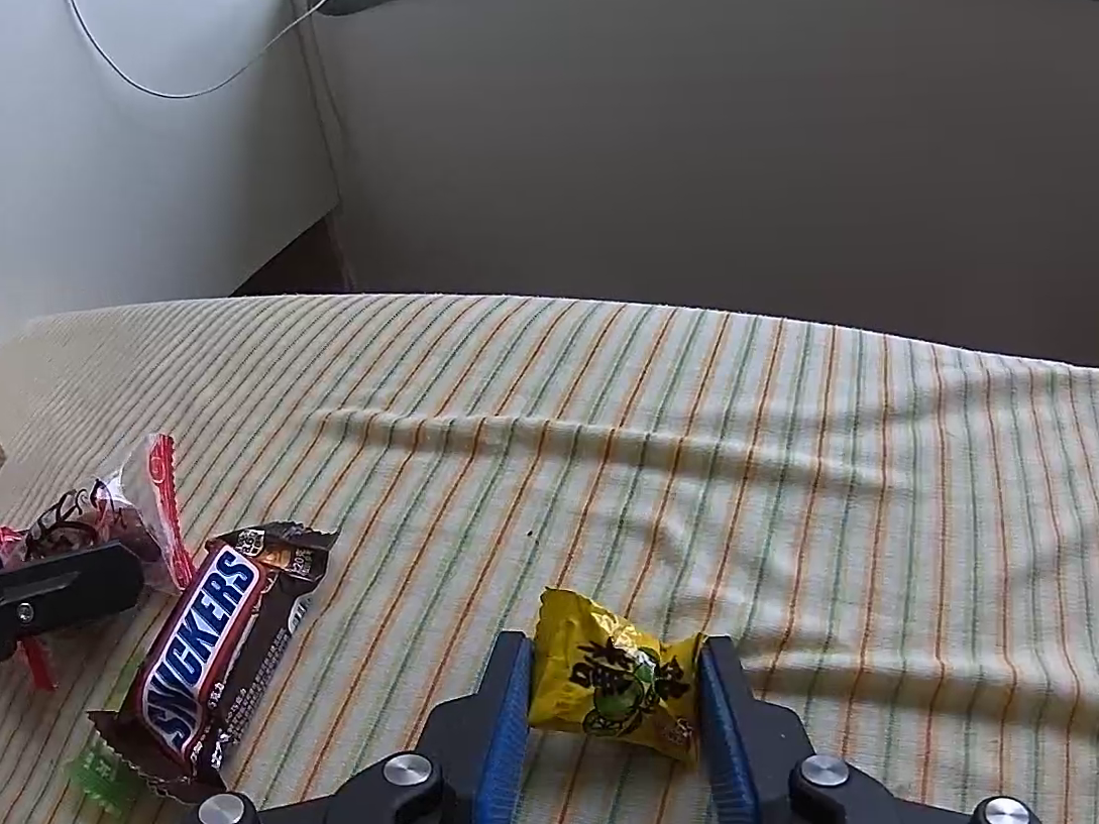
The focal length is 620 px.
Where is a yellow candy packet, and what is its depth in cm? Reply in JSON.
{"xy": [606, 679], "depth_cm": 11.2}
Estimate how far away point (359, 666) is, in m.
0.133
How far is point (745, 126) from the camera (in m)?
0.488
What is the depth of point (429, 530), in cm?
15.7
